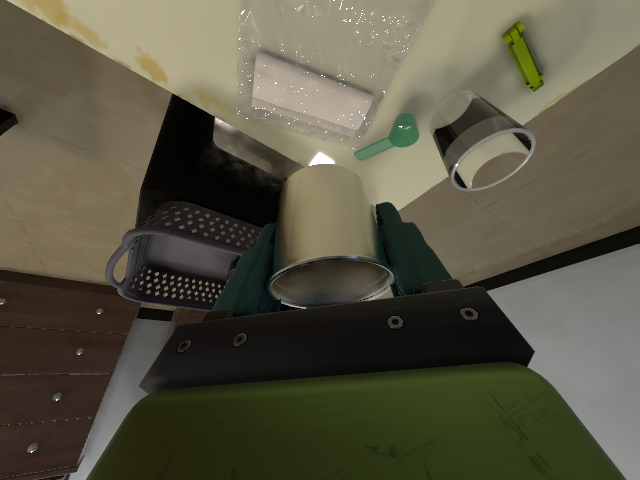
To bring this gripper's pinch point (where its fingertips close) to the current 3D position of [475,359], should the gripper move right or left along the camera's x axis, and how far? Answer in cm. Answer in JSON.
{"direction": "right", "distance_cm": 2.7}

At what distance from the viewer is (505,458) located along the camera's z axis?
0.112 ft

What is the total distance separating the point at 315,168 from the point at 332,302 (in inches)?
3.18

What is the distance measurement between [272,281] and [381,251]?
52 mm

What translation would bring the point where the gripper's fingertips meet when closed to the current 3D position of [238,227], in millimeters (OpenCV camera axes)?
(-123, -12, 170)

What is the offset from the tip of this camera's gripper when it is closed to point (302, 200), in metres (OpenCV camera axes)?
(-0.015, -0.014, -0.041)

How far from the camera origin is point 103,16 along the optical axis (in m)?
0.202

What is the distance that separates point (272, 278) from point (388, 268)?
5.1 centimetres

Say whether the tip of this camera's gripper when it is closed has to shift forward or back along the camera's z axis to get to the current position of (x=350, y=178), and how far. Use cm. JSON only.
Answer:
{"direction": "back", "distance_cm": 2.9}

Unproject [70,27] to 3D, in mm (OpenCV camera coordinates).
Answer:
(-229, -195, 206)

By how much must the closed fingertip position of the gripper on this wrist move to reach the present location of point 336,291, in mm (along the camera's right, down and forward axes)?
(4, 39, -10)

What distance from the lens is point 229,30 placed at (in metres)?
0.215

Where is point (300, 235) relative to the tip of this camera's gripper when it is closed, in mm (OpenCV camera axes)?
(-15, 4, -52)

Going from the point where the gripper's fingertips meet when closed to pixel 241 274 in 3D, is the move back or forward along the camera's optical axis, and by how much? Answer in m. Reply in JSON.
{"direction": "back", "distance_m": 0.046}

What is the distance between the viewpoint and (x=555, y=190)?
1.034 m

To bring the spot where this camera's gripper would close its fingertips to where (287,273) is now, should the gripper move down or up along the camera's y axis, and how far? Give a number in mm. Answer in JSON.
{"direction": "down", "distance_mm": 26}

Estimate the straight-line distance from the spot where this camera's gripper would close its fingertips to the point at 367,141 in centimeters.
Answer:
22.2

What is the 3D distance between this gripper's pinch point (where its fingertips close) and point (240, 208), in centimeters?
23.4

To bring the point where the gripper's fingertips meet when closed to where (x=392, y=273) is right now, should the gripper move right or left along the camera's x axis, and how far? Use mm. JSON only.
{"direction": "right", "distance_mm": 27}

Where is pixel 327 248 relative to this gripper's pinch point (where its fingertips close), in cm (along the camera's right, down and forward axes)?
(-0.3, 0.9, -6.0)
